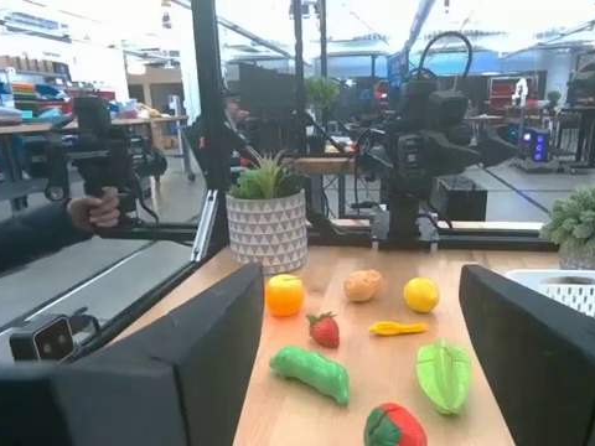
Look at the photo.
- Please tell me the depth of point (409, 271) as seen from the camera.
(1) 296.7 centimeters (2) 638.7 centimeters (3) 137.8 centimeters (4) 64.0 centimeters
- (4) 64.0 centimeters
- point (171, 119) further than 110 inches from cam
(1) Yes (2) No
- (1) Yes
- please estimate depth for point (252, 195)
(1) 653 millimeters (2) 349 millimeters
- (1) 653 millimeters
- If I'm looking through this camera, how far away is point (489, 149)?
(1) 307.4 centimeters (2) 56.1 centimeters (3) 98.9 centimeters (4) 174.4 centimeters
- (2) 56.1 centimeters
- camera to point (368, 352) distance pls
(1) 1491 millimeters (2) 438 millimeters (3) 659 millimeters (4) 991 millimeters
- (2) 438 millimeters
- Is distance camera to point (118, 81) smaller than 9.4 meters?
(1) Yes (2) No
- (1) Yes
